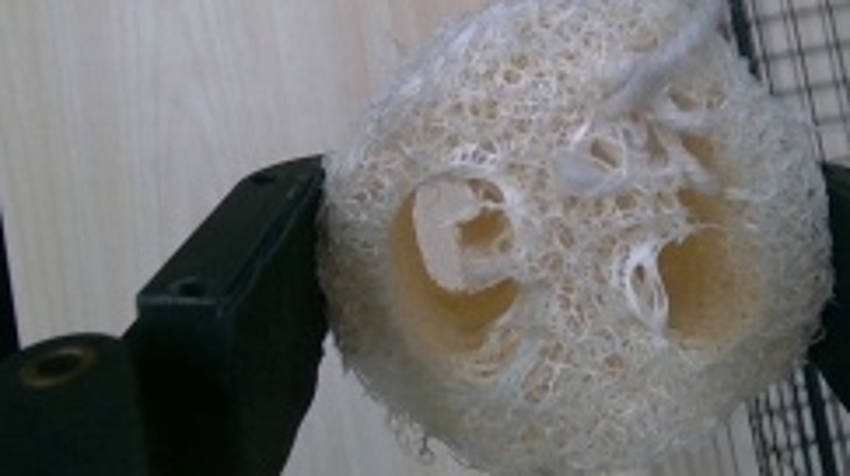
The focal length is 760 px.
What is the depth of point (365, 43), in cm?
26.6
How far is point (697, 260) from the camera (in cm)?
8.8
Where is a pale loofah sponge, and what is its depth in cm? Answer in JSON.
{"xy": [575, 253], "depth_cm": 8.2}
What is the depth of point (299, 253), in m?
0.084
